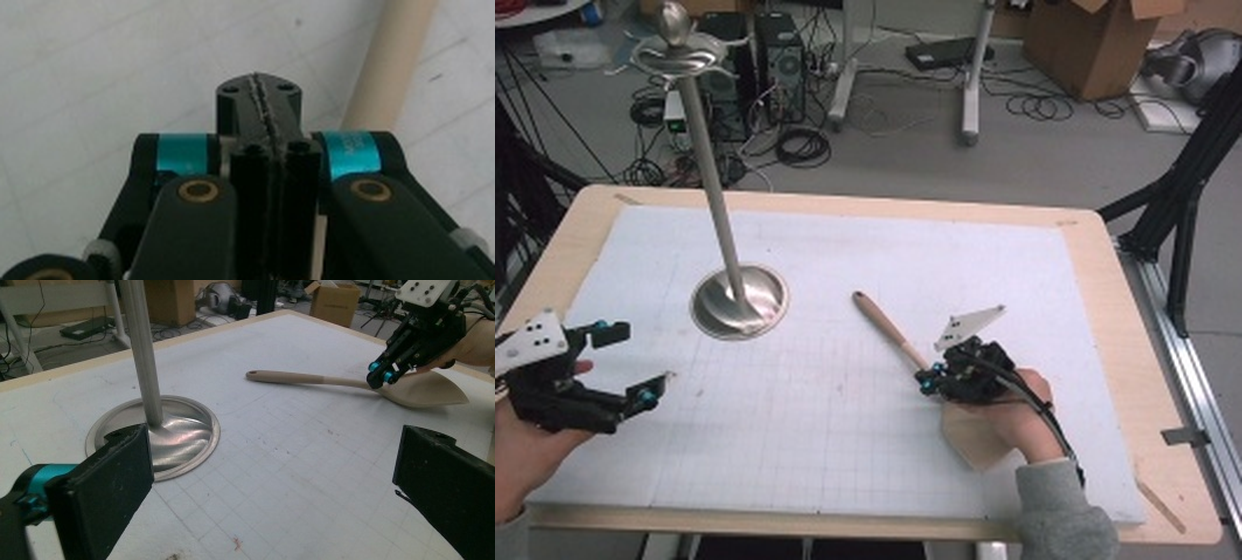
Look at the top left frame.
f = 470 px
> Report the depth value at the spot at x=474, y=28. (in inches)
Looks like 5.9 in.
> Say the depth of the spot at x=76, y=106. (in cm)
It's 13.8 cm away.
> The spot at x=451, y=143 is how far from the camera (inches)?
I'd estimate 5.5 in.
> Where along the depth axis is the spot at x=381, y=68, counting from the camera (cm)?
The spot at x=381, y=68 sits about 14.0 cm away.
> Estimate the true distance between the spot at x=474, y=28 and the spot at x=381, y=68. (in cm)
The distance is about 3.6 cm.
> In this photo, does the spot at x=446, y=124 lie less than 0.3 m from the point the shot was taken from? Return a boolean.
true
